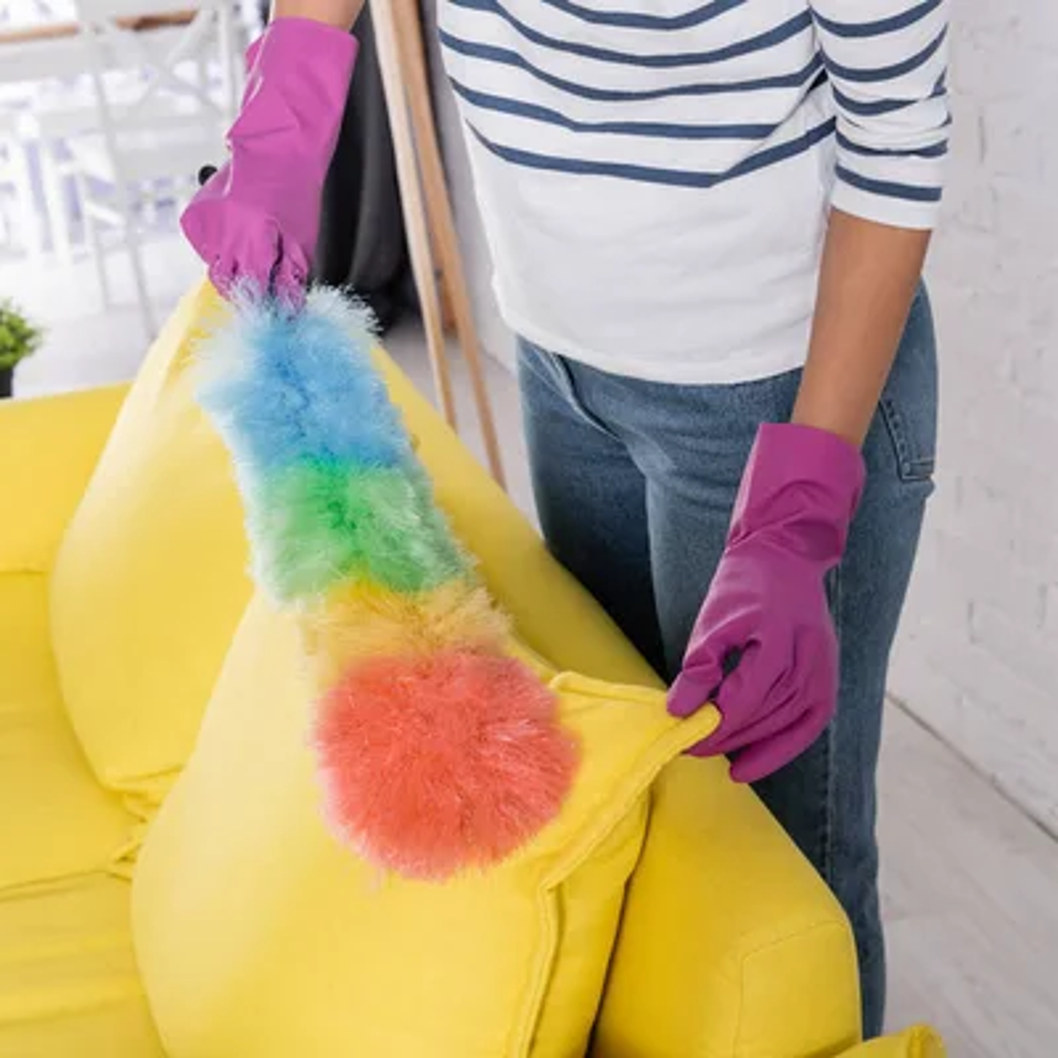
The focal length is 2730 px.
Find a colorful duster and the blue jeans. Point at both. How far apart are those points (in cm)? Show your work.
Colorful duster: at (379, 601), depth ≈ 186.8 cm
Blue jeans: at (673, 540), depth ≈ 200.1 cm
Difference in the image plane ≈ 21.1 cm
Depth difference = 200.1 - 186.8 = 13.3 cm
Distance = sqrt(difference in the image plane^2 + depth difference^2) = sqrt(21.1^2 + 13.3^2) = 24.9 cm
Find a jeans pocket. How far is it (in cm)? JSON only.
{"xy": [913, 395], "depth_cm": 195.5}
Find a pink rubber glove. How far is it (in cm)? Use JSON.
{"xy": [773, 604], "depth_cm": 177.8}
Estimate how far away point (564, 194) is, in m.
1.922
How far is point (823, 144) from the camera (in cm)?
189.1
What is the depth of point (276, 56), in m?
2.025
